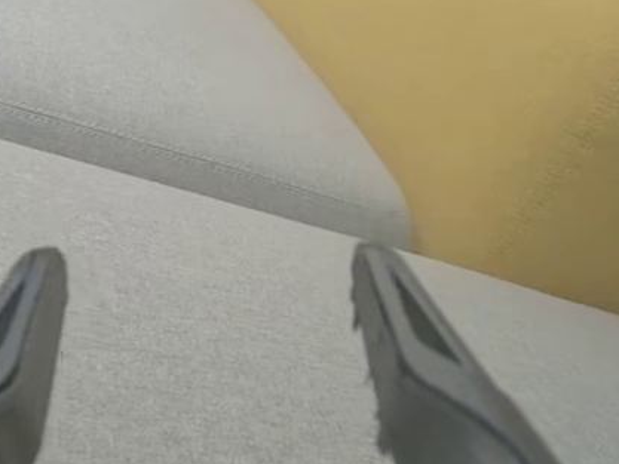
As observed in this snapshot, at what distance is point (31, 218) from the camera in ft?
1.171

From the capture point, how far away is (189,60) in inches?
29.39

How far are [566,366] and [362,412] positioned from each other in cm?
21.2

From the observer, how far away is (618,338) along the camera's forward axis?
2.045 feet

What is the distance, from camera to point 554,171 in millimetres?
733

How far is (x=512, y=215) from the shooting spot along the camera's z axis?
2.496 ft

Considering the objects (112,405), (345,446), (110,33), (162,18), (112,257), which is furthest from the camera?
(162,18)

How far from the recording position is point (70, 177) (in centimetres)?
42.9

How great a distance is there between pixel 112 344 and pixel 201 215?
0.549 feet

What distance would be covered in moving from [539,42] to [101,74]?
43.8 cm

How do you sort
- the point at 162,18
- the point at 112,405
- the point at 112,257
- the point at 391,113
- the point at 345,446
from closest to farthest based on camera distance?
1. the point at 112,405
2. the point at 345,446
3. the point at 112,257
4. the point at 162,18
5. the point at 391,113

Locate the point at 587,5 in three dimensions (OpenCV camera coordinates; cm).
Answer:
(26.4, -22.0, 73.2)

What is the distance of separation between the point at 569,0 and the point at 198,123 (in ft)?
1.281

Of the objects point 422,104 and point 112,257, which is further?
point 422,104

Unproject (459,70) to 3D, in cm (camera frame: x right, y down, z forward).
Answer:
(16.7, -18.5, 85.1)

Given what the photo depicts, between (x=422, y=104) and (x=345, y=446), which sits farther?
(x=422, y=104)

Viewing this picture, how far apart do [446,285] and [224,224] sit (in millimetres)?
176

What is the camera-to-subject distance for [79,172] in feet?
1.451

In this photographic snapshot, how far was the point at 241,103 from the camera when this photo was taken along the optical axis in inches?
28.61

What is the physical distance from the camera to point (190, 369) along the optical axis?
1.030ft

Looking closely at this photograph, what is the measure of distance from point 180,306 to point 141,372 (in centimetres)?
5.7

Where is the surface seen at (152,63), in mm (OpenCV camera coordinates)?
(-154, -167, 695)
